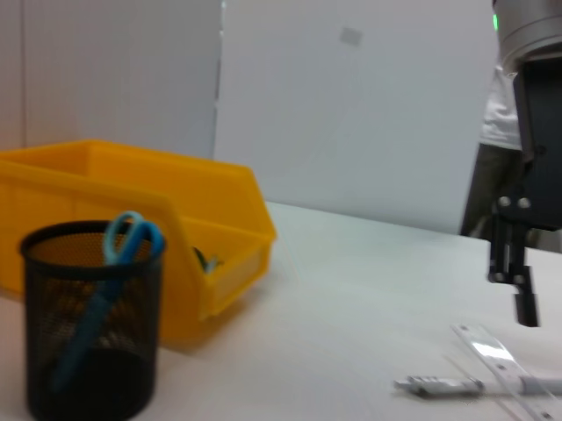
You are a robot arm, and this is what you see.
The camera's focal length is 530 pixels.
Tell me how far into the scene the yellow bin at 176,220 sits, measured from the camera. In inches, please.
15
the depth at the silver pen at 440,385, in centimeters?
38
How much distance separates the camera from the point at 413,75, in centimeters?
76
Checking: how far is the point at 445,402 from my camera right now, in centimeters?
37
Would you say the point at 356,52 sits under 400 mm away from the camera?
No.
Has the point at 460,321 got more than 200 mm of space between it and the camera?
Yes.
